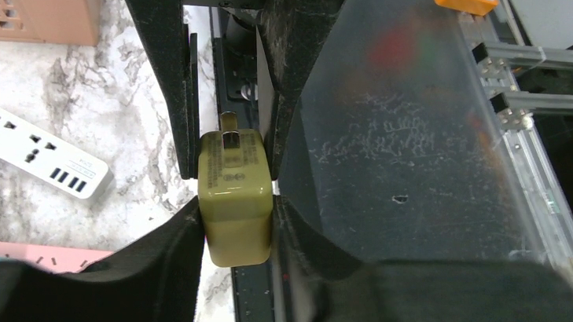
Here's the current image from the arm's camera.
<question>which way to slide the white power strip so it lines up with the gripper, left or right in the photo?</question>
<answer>right</answer>
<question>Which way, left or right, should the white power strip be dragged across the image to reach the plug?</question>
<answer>right</answer>
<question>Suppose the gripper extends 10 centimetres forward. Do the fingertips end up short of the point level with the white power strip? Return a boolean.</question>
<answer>true</answer>
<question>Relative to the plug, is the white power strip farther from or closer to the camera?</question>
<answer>farther</answer>
